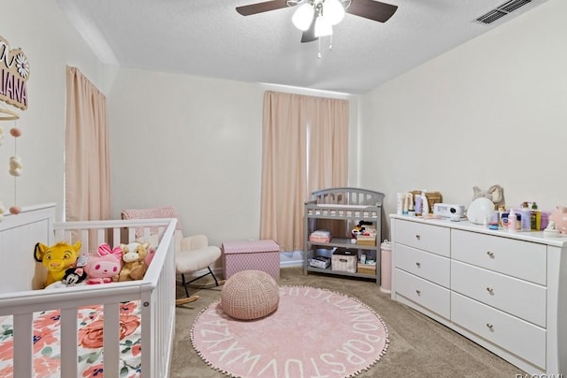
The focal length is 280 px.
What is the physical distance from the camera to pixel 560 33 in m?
1.80

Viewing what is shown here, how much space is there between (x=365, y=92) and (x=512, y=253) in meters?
2.71

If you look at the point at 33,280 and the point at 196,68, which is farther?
the point at 196,68

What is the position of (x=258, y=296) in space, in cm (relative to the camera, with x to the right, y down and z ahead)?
(-19, 82, 214)

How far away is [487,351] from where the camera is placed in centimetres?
179

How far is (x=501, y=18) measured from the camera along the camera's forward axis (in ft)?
6.75

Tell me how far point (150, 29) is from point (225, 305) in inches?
89.3

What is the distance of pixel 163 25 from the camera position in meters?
2.18

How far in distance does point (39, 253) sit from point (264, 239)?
7.25 ft

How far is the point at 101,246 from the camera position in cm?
189

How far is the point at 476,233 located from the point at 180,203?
112 inches

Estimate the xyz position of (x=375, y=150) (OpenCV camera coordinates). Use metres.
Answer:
(1.20, -0.50, 3.62)

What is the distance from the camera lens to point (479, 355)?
175cm

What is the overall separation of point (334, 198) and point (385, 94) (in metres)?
1.43

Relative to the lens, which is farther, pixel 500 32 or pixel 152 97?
pixel 152 97

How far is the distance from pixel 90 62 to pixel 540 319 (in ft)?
12.6

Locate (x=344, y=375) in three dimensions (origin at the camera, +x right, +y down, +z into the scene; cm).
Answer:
(35, 105, 157)

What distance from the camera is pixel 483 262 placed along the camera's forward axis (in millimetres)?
1845

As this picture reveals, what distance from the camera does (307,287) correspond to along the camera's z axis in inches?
113

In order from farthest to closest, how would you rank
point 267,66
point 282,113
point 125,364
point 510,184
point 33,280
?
point 282,113
point 267,66
point 510,184
point 33,280
point 125,364

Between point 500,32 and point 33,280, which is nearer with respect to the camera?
point 33,280

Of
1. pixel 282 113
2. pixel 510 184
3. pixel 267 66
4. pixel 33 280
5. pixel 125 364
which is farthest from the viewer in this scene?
pixel 282 113

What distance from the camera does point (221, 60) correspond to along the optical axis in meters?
2.80
